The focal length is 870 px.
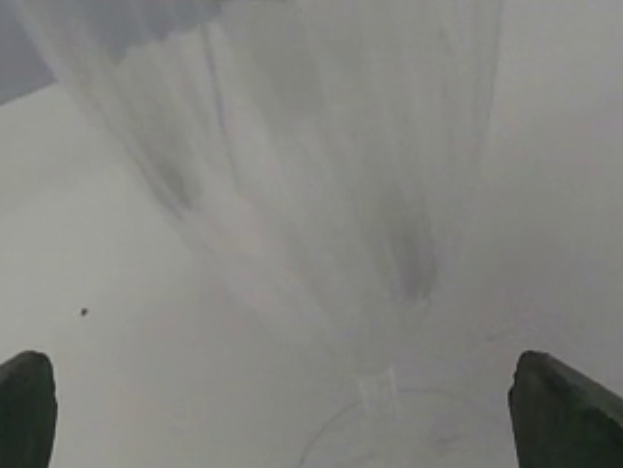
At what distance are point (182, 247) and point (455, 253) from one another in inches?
3.41

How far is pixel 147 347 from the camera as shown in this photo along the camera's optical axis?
25.8 cm

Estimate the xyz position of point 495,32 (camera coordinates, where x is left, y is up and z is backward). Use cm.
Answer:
(-6.6, 7.2, -31.6)

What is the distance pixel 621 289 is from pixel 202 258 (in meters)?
0.125

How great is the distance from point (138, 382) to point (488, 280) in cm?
10.6

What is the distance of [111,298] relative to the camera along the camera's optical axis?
0.272 m

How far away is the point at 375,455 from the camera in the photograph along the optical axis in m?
0.224

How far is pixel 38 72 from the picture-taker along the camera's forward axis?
41.0 cm

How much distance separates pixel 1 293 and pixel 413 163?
0.466ft

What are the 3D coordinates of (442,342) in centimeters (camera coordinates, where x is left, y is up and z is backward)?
(-3.6, -3.0, -24.0)

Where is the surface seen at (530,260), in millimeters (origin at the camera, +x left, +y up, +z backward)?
(-63, -8, -251)

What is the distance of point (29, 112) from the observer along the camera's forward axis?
337 millimetres

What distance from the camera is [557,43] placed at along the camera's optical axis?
0.304 meters

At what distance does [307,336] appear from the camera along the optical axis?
25.0 centimetres

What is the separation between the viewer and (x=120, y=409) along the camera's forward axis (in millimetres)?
246

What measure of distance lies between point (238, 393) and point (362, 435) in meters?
0.038

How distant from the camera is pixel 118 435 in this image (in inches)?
9.48

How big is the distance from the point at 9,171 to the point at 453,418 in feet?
0.617
